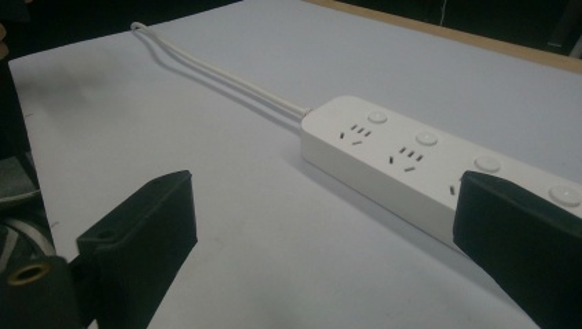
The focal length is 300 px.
What is the depth value of the power strip near (412, 165)? No need to be exact. 194 mm
What is the depth value of the point at (147, 258)? No need to be exact. 68 mm
What is the depth value of the point at (507, 288)? No need to be exact. 79 mm
What is the depth value of the point at (176, 125)? No need to be exact. 295 mm
What is the depth value of the point at (533, 172)? No need to be exact. 182 mm
What is the depth value of the point at (253, 243)? No need to be exact. 191 mm
How far does the point at (378, 277) lie from the point of view of this shot? No need to be exact. 169 mm
Give the depth of the point at (213, 77) relative to the camera. No need to be exact. 367 mm
